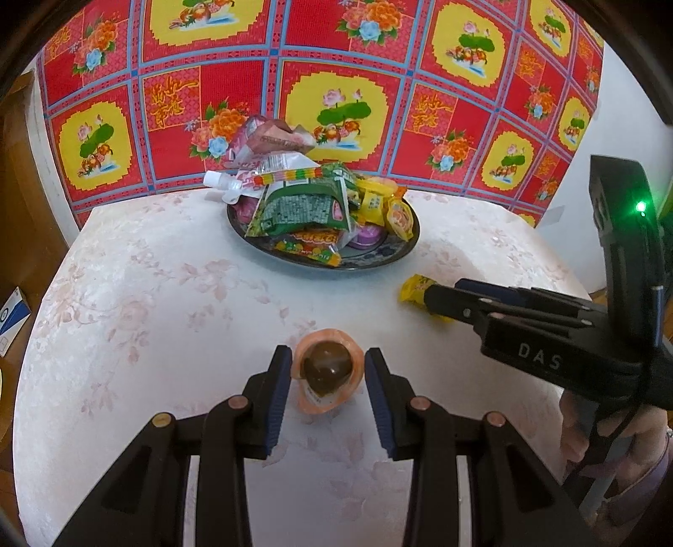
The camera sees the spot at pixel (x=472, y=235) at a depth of 259 mm.
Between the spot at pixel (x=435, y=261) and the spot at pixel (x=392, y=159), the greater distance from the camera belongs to the spot at pixel (x=392, y=159).
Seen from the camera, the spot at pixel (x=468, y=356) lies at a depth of 157 mm.
